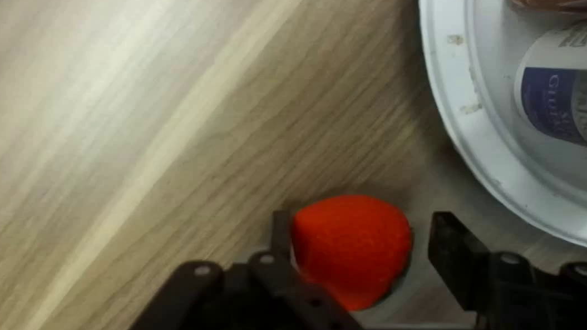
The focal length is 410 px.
| depth order the spot at [326, 292] vs the spot at [19, 173] - farther | the spot at [19, 173] |
| camera range to the spot at [304, 205] | 18.1 cm |
| line length the spot at [326, 292] to the spot at [409, 153] | 9.7 cm |
| depth to the spot at [485, 45] | 15.8 cm |
